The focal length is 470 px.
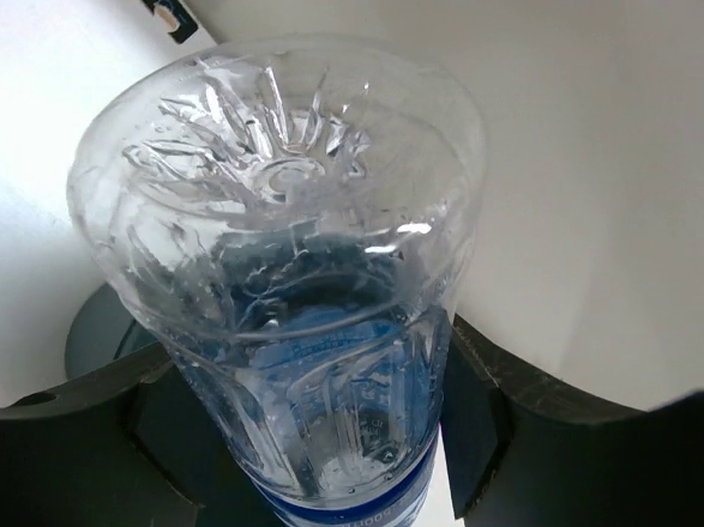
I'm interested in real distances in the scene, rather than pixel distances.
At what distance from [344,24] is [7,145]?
0.295 metres

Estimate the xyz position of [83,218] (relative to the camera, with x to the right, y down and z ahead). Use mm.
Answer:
(-231, -39, 400)

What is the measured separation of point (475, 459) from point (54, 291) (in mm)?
413

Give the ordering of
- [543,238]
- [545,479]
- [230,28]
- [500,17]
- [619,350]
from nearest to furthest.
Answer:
[545,479], [500,17], [230,28], [543,238], [619,350]

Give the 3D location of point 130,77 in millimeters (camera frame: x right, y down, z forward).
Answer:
(-209, -176, 440)

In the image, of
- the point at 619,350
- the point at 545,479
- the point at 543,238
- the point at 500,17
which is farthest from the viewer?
the point at 619,350

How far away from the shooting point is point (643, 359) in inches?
23.76

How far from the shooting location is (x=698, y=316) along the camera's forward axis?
483mm

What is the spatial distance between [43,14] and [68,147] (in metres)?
0.111

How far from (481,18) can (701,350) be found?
0.451 metres

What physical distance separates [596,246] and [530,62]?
216 millimetres

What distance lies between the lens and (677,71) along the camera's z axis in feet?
0.980

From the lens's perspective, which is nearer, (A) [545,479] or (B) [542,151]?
(A) [545,479]

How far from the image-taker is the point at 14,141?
0.380 metres

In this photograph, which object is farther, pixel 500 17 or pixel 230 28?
pixel 230 28

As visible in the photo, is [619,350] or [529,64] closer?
[529,64]

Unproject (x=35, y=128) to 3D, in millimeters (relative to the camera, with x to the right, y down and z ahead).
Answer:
(-265, -113, 389)

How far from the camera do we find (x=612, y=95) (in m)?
0.333

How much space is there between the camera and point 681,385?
23.83 inches

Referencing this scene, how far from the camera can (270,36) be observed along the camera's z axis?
0.450 meters

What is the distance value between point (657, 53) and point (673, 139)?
72 mm

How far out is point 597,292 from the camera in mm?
535

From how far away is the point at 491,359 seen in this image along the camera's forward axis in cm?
9.9
